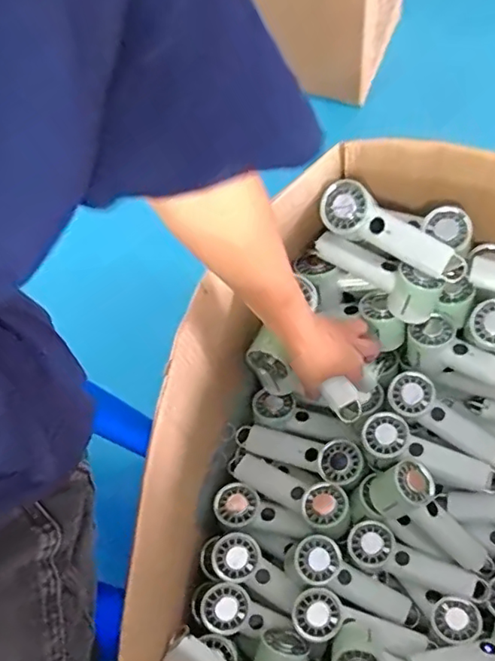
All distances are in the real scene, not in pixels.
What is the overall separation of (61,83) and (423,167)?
0.554m

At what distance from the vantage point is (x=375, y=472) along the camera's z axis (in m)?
0.735

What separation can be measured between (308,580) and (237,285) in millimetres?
383

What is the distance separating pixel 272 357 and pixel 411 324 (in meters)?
0.192

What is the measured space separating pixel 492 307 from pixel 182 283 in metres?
0.409

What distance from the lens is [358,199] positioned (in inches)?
27.35

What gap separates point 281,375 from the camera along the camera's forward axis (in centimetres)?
74.7

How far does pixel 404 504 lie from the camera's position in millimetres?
645

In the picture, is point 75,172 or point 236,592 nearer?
point 75,172

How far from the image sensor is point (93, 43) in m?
0.243

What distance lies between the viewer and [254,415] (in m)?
0.797

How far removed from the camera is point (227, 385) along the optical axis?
2.417 ft

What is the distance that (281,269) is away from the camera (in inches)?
20.28

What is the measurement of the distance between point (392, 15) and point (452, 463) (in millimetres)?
1028

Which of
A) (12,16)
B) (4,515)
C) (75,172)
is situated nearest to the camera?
(12,16)

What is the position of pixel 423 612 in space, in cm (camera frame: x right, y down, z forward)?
(23.2, 37.1, 65.2)

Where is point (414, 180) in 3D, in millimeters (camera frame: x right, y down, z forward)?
(218, -190, 723)

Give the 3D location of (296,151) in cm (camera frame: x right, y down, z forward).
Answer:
(3.6, -11.8, 39.5)

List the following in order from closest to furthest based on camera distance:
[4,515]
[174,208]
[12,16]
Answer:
[12,16], [4,515], [174,208]

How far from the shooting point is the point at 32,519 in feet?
1.182

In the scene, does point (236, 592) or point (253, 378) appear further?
point (253, 378)

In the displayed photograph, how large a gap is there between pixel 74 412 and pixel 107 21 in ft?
0.828
